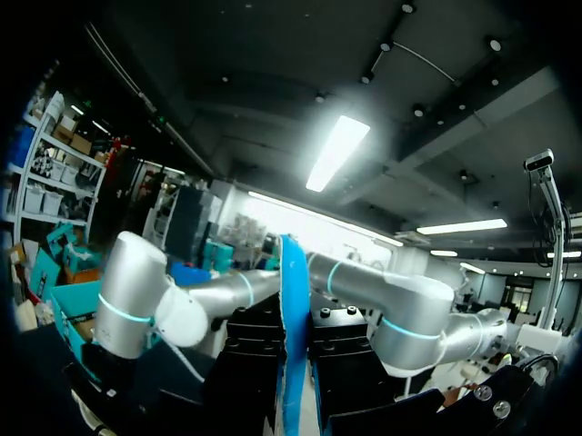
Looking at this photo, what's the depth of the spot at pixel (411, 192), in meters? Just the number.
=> 3.245
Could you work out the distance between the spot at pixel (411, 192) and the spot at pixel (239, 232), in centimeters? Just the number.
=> 403.7
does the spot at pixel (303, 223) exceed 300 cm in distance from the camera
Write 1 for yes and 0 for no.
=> 1
